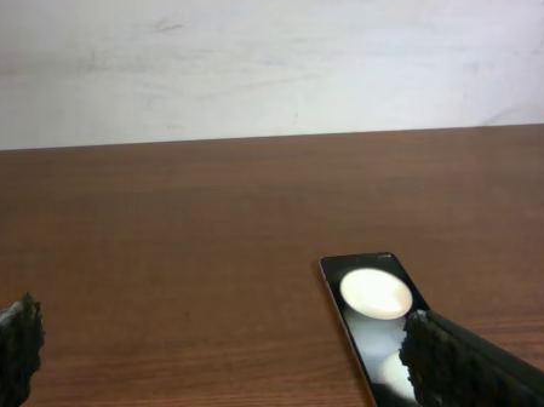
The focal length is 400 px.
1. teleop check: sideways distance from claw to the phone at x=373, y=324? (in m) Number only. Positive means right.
0.110
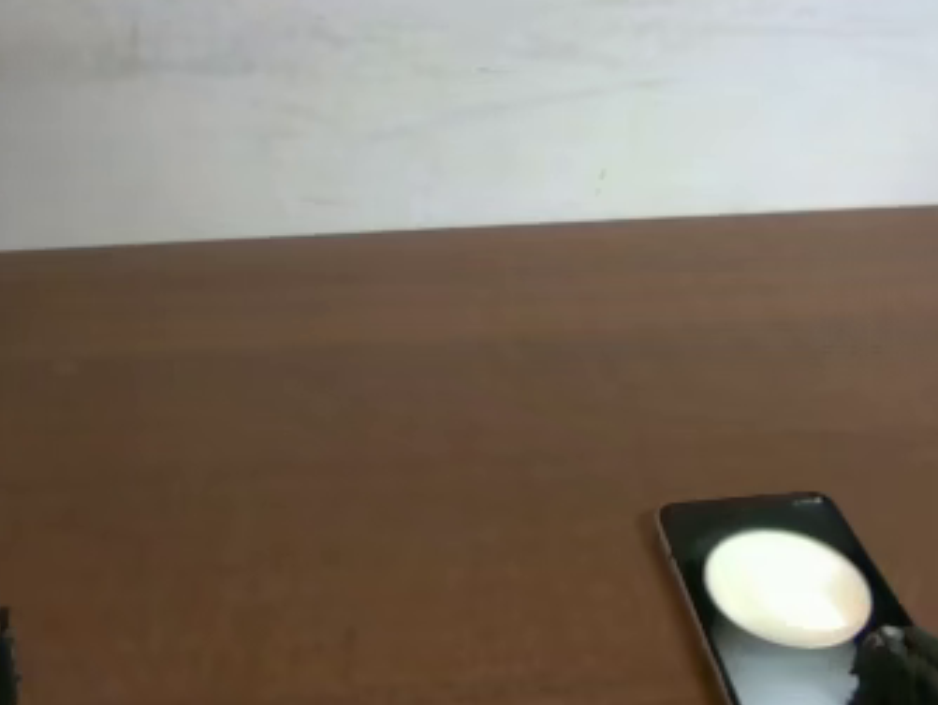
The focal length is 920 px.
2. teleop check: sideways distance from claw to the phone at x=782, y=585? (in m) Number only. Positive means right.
0.119
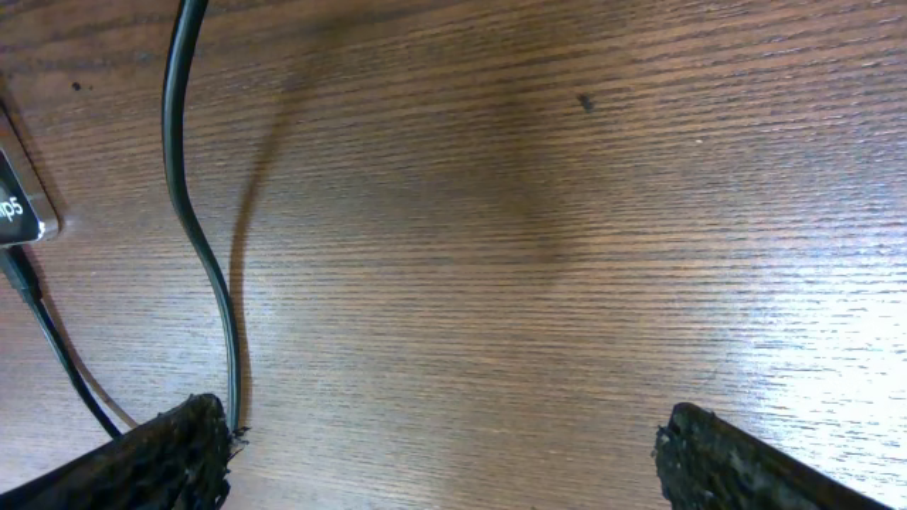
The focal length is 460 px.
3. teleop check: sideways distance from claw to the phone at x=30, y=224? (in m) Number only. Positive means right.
-0.168
